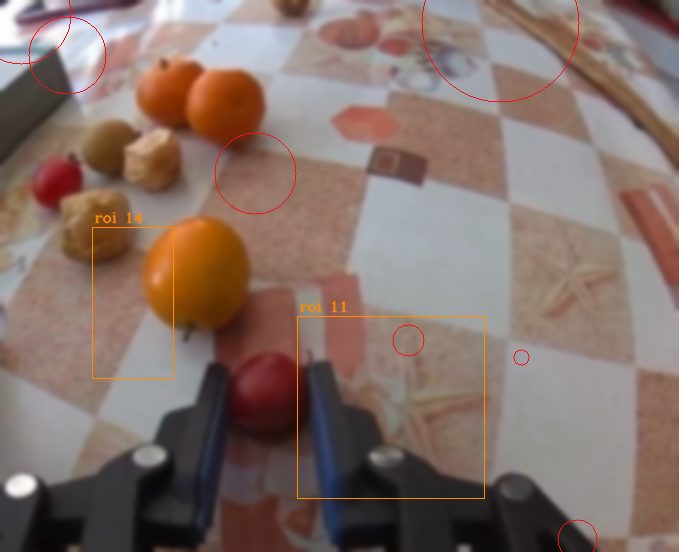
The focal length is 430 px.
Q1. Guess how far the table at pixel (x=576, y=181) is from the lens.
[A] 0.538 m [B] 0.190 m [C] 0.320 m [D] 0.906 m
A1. B

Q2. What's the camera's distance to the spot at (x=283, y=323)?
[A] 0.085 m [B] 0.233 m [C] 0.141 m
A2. C

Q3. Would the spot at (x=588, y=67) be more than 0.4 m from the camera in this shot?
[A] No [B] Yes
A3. A

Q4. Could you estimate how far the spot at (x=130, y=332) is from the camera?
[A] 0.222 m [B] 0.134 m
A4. B

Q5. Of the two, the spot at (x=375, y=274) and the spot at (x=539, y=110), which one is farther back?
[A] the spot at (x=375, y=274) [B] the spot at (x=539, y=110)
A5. B

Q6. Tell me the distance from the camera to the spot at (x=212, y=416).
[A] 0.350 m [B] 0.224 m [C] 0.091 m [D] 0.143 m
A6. C

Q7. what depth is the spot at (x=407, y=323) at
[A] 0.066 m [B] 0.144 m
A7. B

